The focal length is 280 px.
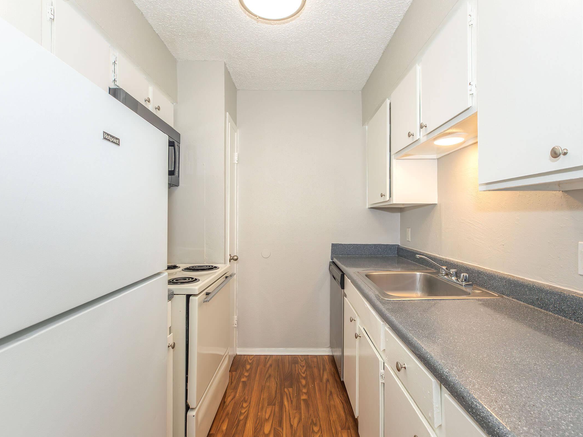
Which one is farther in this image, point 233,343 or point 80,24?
point 233,343

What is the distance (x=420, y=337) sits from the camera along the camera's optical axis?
2.72 feet

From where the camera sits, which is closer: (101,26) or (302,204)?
(101,26)

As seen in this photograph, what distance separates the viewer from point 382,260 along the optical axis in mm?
2332

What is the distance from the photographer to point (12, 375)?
0.47 metres

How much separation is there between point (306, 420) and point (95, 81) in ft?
7.25

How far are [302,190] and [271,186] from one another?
0.29m

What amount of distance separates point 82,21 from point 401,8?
162 cm

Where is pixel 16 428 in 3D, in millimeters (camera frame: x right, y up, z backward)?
(-460, -351, -474)

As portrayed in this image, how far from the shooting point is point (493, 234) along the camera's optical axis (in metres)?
1.35

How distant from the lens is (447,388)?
2.12 feet

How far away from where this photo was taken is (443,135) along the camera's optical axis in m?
1.30

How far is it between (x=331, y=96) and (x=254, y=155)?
93 cm

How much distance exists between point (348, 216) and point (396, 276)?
925 millimetres

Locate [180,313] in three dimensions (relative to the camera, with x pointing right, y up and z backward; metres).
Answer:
(-0.58, -0.50, -1.47)

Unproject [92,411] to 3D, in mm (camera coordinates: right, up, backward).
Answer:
(-459, -447, -654)

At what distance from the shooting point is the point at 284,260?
2.67 metres

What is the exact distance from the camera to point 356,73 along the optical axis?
237cm

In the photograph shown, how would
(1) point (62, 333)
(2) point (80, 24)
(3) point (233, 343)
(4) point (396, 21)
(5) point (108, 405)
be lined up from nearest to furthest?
(1) point (62, 333), (5) point (108, 405), (2) point (80, 24), (4) point (396, 21), (3) point (233, 343)

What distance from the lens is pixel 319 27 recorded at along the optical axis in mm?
1803

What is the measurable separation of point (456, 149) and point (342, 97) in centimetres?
136

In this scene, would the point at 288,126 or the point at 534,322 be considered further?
the point at 288,126

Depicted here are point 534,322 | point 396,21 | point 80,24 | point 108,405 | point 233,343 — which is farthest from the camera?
point 233,343
